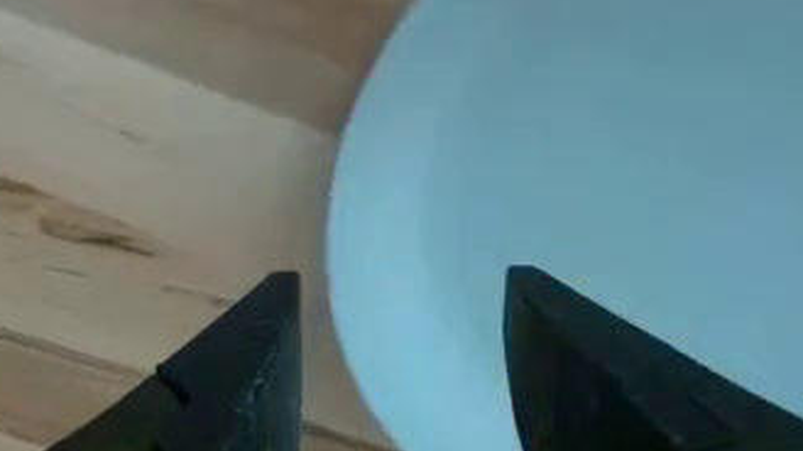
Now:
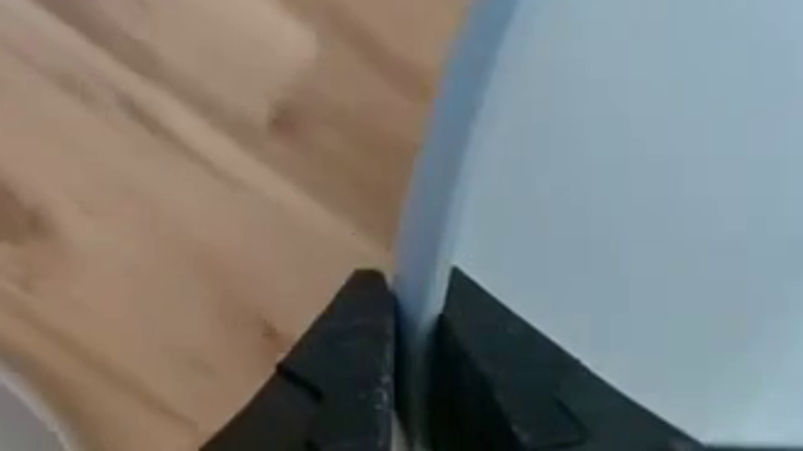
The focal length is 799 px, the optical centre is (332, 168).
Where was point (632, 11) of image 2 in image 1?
out of view
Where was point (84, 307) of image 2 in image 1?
out of view
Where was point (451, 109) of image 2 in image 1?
moved
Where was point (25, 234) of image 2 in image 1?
out of view
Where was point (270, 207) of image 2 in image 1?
out of view
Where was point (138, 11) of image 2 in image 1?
out of view
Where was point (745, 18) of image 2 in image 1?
out of view
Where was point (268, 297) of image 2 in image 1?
out of view
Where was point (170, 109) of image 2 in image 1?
out of view
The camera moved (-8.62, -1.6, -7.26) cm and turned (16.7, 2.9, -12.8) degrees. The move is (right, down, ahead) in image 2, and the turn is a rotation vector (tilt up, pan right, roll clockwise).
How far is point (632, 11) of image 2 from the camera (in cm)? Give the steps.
Match in image 1: out of view, so can't triangulate
Depth ≈ 12.4 cm
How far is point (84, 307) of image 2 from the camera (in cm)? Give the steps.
Match in image 1: out of view, so can't triangulate
Depth ≈ 27.3 cm
